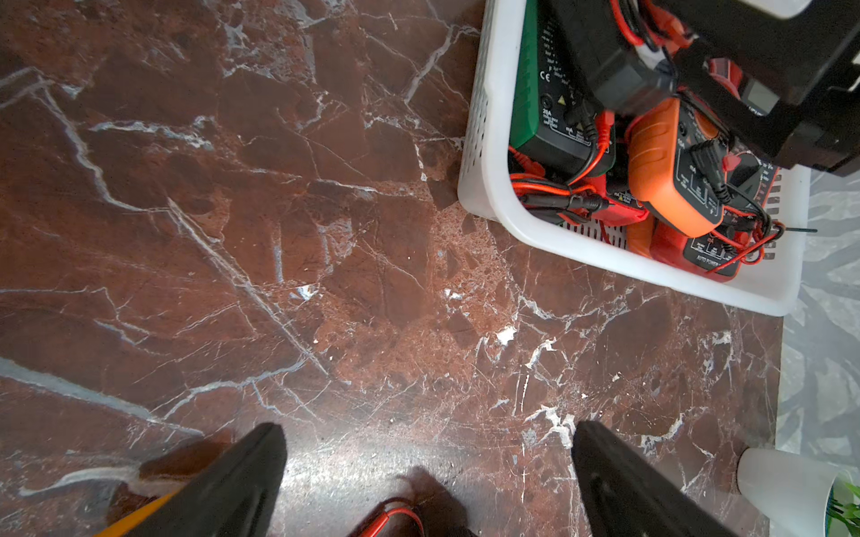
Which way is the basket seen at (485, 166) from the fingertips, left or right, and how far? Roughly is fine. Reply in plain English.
The TCP must translate sideways to align with the basket seen at (485, 166), by 3cm right.

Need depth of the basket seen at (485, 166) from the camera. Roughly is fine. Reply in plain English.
The camera's distance to the basket seen at (485, 166) comes out to 14cm.

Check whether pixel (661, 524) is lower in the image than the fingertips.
Yes.

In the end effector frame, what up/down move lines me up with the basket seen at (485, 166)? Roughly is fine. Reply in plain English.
The up/down move of the end effector in its own frame that lines it up with the basket seen at (485, 166) is 6cm up.

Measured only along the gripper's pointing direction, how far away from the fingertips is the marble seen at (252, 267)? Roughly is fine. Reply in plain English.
The forward offset of the marble seen at (252, 267) from the gripper's fingertips along the gripper's axis is 11cm.

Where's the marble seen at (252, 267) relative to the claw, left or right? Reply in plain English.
The side of the gripper that the marble seen at (252, 267) is on is the left.

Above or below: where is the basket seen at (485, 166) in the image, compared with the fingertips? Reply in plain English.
The basket seen at (485, 166) appears above the fingertips in the image.

